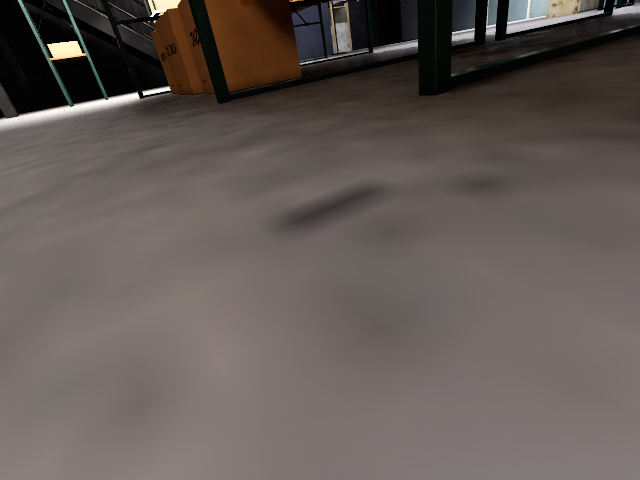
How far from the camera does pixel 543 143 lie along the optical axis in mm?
212

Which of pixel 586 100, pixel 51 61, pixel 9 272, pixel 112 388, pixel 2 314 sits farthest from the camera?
pixel 51 61

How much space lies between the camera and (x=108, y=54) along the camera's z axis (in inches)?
276.79

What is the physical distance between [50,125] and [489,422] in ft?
5.590

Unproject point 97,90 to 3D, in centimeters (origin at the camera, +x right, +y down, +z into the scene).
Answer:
(-473.3, -318.0, 713.2)

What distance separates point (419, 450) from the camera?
0.067 meters

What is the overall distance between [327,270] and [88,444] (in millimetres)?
84

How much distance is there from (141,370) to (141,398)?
0.011 m

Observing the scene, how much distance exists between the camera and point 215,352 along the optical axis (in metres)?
0.100

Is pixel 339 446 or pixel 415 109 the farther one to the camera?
pixel 415 109

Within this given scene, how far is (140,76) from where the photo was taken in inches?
293.15

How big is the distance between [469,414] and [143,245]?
16.6 cm

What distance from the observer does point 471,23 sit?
29.282 feet

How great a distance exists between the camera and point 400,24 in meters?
7.175

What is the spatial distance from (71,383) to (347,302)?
86mm

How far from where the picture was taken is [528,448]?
0.064 m

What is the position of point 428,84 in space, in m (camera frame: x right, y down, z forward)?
(0.143, -0.205, 0.442)

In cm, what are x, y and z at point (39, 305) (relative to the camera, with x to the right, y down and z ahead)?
(-11.7, 2.7, 14.0)

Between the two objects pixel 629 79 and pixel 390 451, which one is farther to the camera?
pixel 629 79

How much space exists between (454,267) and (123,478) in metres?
0.108

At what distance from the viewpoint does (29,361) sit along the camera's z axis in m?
0.110

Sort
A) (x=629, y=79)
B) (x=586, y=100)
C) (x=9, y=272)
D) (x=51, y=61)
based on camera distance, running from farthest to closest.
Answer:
(x=51, y=61), (x=629, y=79), (x=586, y=100), (x=9, y=272)

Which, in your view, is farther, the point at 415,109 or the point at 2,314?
the point at 415,109
